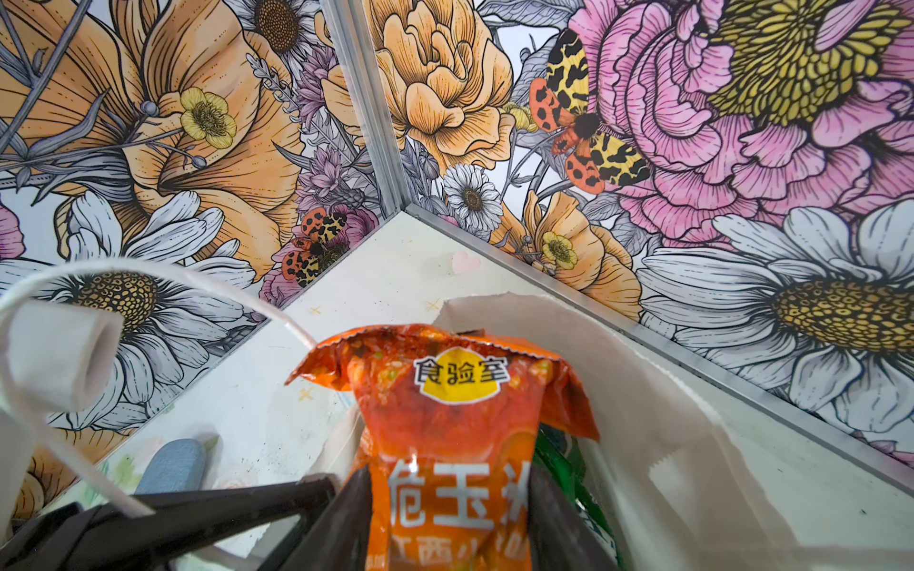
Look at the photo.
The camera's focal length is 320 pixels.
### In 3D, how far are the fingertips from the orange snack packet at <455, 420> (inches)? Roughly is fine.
Looks like 1 inch.

